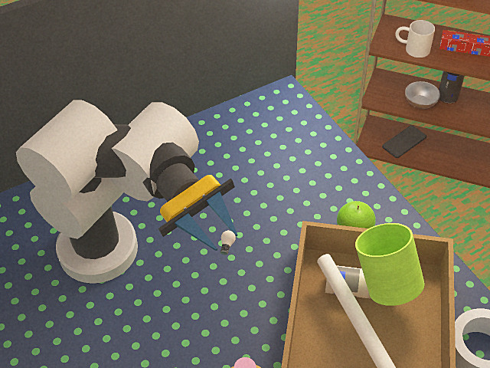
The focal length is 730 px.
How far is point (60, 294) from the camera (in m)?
1.287
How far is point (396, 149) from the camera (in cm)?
244.5
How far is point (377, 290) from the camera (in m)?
1.160
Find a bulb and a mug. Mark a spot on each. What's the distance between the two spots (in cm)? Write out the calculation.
Bulb: pixel (227, 241), depth ≈ 104.0 cm
Mug: pixel (392, 269), depth ≈ 112.6 cm
Offset in the image plane ≈ 25.8 cm
Depth offset = 112.6 - 104.0 = 8.6 cm
Total distance = √(offset in the image plane² + depth offset²) = √(25.8² + 8.6²) = 27.2 cm
